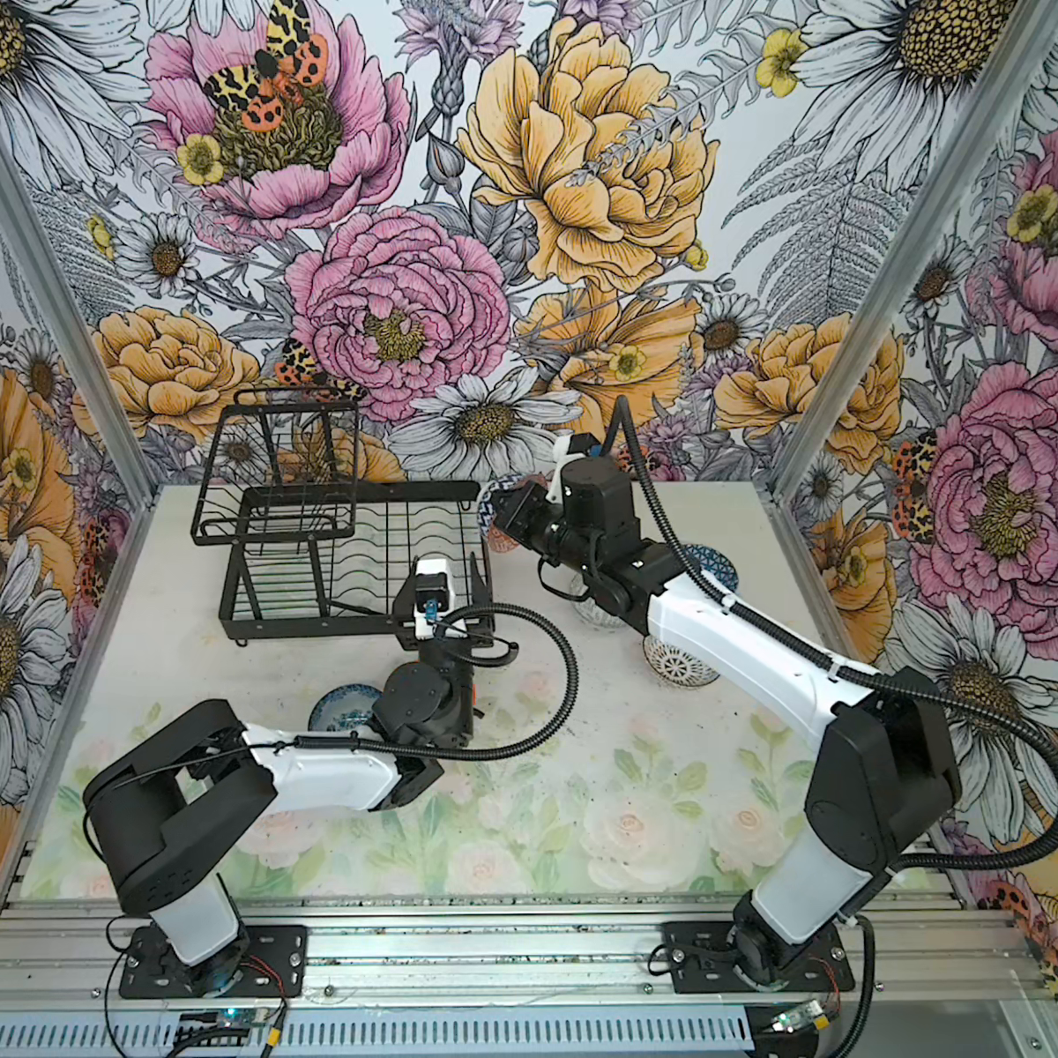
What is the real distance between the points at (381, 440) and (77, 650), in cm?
60.2
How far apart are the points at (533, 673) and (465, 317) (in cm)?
54.5
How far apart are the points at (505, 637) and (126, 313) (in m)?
0.75
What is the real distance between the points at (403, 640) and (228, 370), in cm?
61.2
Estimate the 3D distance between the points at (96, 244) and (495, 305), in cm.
56.7
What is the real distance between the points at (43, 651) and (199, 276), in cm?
58.2
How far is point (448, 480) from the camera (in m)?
1.27
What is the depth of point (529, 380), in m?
1.10
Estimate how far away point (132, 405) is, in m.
1.13
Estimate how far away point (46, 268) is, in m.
0.92
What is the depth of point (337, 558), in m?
1.10
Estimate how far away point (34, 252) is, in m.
0.90
